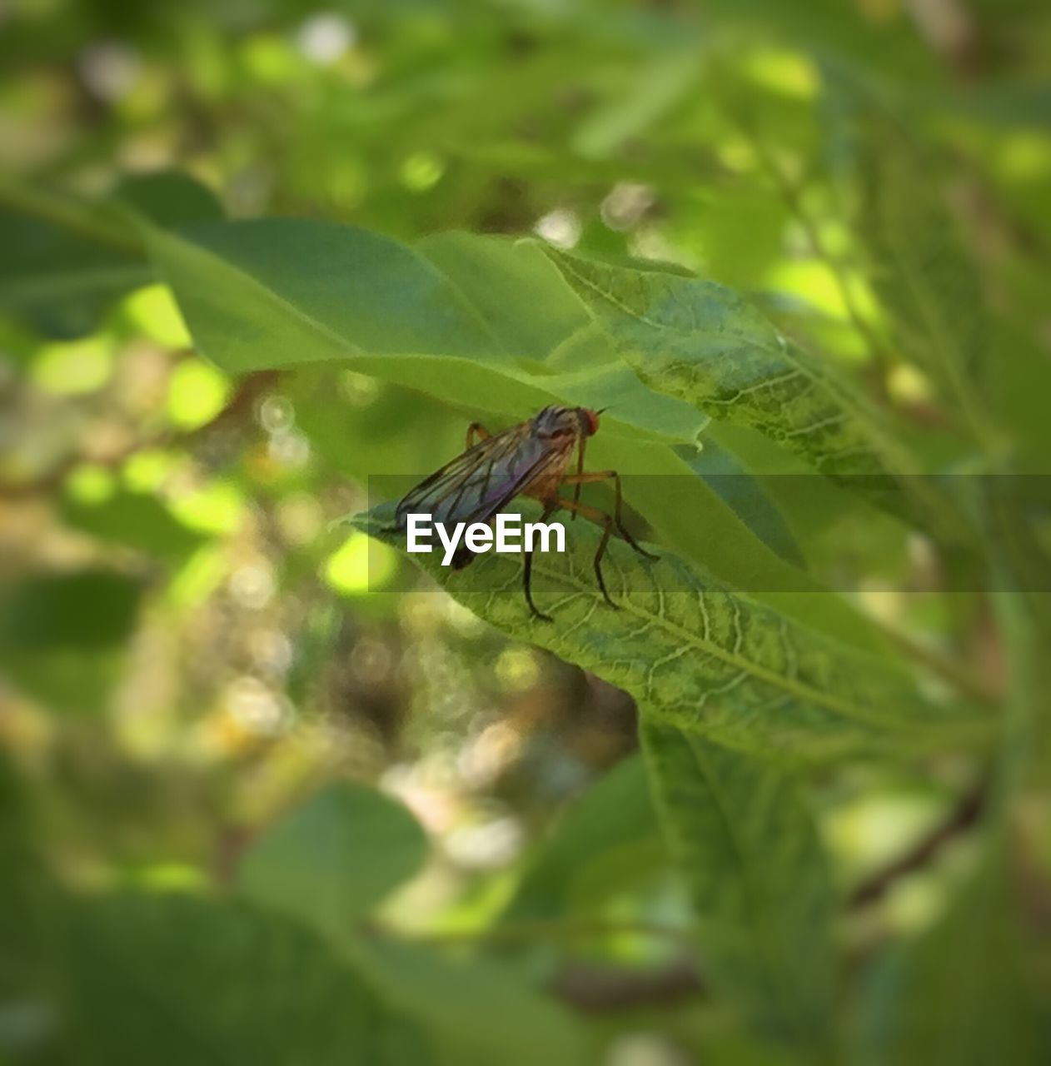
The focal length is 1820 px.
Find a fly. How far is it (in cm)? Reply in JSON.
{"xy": [520, 475], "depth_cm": 9.8}
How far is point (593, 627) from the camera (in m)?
0.091
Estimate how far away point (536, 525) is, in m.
0.097
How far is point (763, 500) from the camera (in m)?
0.099
